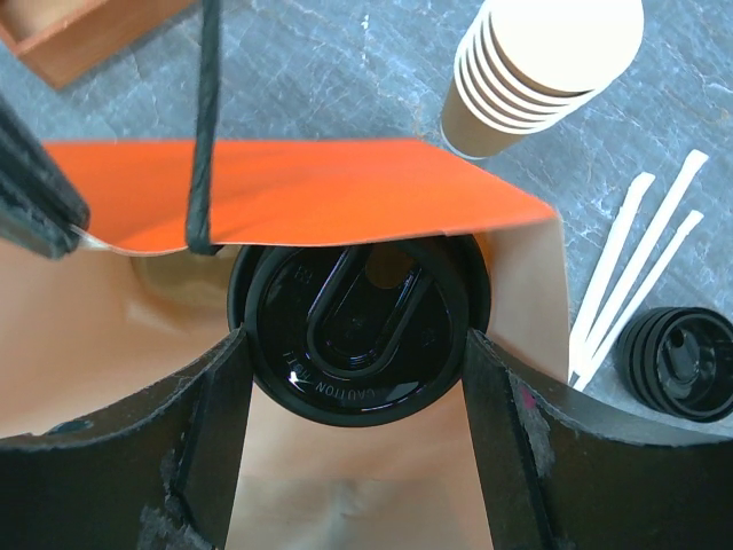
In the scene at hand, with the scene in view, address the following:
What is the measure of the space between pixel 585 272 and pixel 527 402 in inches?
14.10

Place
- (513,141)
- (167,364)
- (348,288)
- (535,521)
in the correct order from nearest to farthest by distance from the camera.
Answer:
(535,521), (348,288), (167,364), (513,141)

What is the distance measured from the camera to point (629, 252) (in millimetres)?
407

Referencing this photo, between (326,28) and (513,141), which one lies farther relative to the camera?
(326,28)

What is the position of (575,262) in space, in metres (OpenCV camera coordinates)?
(0.190, -0.012, 0.402)

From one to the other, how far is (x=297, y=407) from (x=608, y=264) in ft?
1.17

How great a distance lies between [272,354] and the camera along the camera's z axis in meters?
0.14

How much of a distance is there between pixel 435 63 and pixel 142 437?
41.2 cm

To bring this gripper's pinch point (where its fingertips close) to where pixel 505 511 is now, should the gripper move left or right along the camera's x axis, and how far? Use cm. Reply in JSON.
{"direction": "right", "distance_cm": 3.4}

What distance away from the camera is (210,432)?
0.10 m

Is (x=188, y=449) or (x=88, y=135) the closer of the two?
(x=188, y=449)

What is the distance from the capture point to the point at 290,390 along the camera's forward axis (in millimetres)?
143

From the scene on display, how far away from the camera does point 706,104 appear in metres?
0.43

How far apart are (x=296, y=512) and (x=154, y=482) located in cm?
27.2

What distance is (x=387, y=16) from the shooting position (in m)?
0.40

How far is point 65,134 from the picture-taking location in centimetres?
36.5

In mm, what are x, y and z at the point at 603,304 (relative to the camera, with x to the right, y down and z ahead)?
(214, 25, 399)

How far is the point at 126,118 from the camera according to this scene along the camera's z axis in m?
0.37

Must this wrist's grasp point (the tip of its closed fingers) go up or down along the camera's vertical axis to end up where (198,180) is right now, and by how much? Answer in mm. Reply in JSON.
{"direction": "up", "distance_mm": 39}

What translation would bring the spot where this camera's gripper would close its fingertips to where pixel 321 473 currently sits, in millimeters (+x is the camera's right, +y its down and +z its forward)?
(-28, 114, 156)

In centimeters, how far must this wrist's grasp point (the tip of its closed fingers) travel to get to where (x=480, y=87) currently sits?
21.0

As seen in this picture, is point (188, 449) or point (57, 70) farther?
point (57, 70)

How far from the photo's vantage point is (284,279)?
0.14 meters

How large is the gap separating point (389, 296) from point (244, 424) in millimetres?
57

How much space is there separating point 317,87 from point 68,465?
1.272ft

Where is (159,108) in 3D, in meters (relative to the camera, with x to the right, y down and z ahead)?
(-0.173, -0.142, 0.375)

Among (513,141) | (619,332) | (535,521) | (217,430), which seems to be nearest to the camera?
(535,521)
